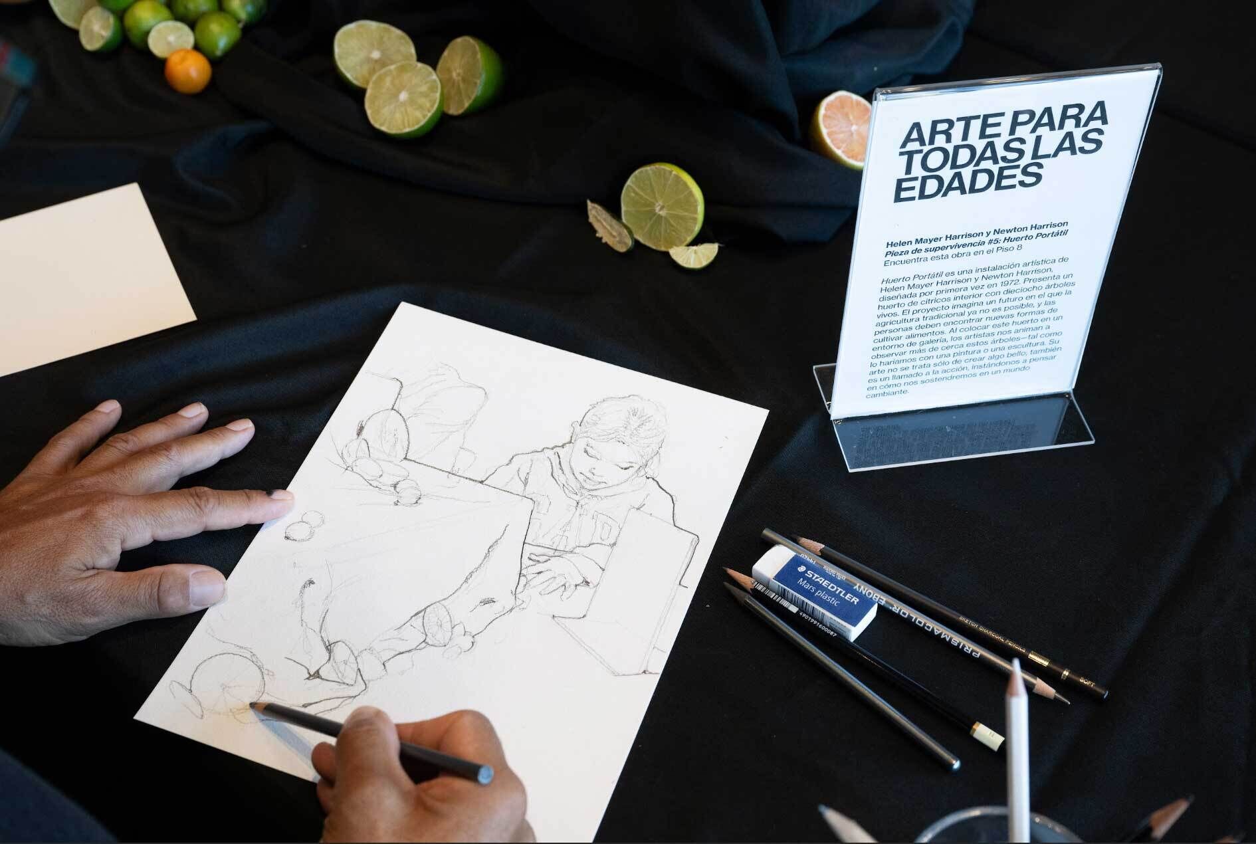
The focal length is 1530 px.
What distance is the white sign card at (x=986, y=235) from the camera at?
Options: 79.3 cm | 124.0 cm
79.3 cm
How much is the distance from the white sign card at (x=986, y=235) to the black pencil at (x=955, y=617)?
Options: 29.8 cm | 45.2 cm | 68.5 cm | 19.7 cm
19.7 cm
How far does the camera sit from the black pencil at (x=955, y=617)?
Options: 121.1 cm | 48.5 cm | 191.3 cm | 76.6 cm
76.6 cm
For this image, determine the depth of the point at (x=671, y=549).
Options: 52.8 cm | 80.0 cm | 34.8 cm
80.0 cm
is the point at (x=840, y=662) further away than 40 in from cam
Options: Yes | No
No
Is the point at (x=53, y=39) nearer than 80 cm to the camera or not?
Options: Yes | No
No
